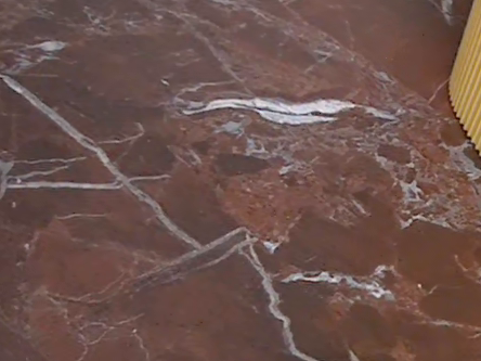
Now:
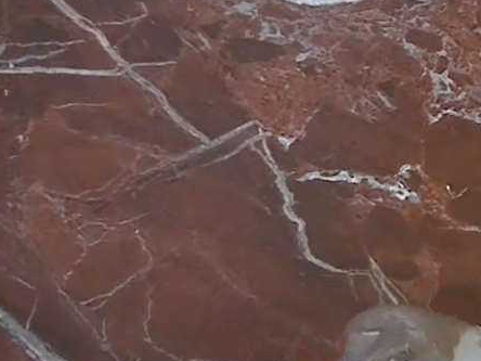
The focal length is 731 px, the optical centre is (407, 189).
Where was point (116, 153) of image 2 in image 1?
[115, 259]
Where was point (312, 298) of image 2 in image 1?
out of view
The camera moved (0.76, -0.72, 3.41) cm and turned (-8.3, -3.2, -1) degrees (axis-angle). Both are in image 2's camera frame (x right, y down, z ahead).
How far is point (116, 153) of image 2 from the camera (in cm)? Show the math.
Match in image 1: (115, 259)
Lens distortion: small, but non-square pixels can throw off triangulation
Depth ≈ 30.7 cm
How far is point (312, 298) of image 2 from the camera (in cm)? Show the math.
Match in image 1: out of view, so can't triangulate
Depth ≈ 29.8 cm
